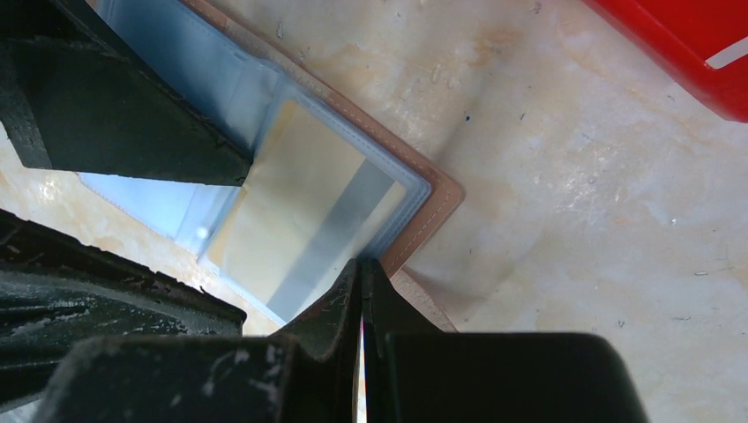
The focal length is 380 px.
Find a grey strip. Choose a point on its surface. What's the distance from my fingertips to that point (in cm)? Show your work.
Where the fingertips would meet: at (364, 266), depth ≈ 14.9 cm
Grey strip: at (370, 184), depth ≈ 13.9 cm
Forward = object depth − fingertip depth = 13.9 − 14.9 = -1.0 cm
Right of the fingertips ≈ 0.2 cm
Down from the fingertips ≈ -3.1 cm
Straight-line distance = √(forward² + right² + down²) = √((-1.0)² + 0.2² + (-3.1)²) = 3.3 cm
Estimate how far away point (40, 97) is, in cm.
11.7
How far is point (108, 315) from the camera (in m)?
0.081
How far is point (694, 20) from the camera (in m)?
0.072
